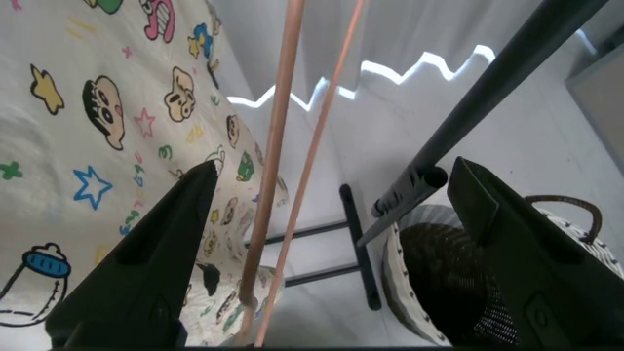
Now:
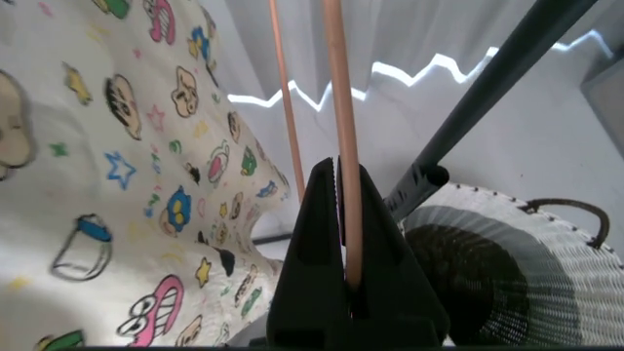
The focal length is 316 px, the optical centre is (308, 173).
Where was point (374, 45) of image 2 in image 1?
[363, 43]
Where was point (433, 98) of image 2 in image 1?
[422, 96]
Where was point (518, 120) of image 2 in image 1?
[506, 117]
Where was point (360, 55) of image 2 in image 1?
[349, 53]
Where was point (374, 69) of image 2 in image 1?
[363, 68]
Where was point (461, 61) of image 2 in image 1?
[449, 59]
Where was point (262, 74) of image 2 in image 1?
[250, 75]
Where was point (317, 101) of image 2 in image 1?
[306, 101]
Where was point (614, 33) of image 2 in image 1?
[599, 31]
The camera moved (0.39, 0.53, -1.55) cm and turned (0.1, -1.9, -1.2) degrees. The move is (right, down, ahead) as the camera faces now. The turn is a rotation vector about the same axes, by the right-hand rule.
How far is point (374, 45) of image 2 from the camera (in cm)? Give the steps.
Same point in image 1: (363, 43)
Lens distortion: small
Corrected for the turn = (363, 43) rotated by (-0.1, 1.9, 1.2) degrees = (377, 44)
Disparity in x = 377 − 374 = 3 px, too small to triangulate
Depth ≈ 98.9 cm
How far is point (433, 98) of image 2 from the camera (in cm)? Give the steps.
Same point in image 1: (422, 96)
Lens distortion: small
Corrected for the turn = (422, 96) rotated by (-0.1, 1.9, 1.2) degrees = (436, 98)
Disparity in x = 436 − 433 = 3 px, too small to triangulate
Depth ≈ 117.3 cm
